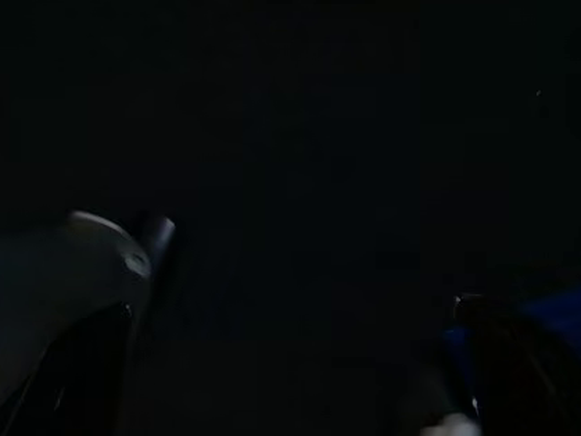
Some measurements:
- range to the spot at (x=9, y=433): 68 millimeters
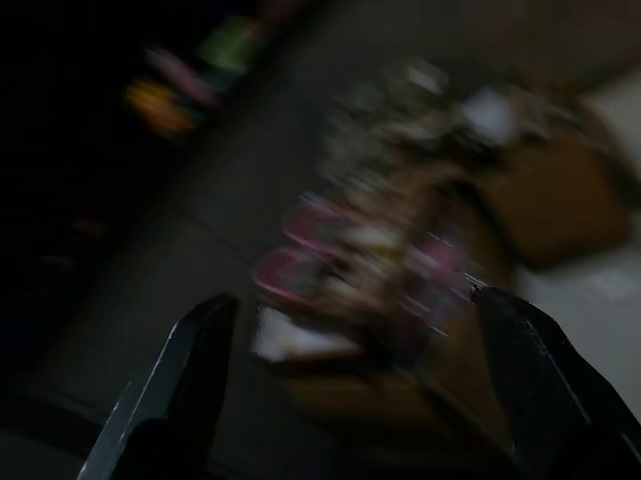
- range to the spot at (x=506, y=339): 92 millimeters
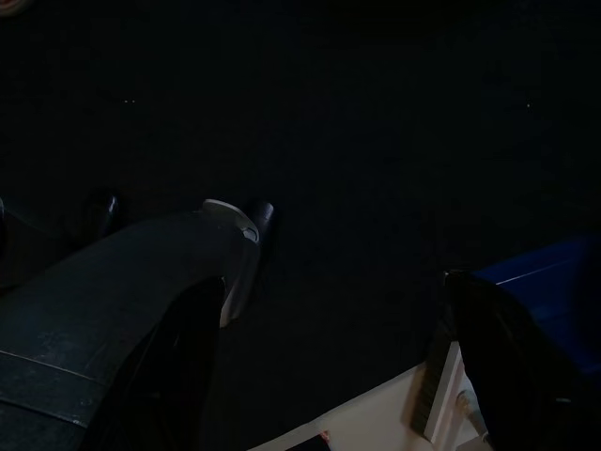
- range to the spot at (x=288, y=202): 642 millimeters
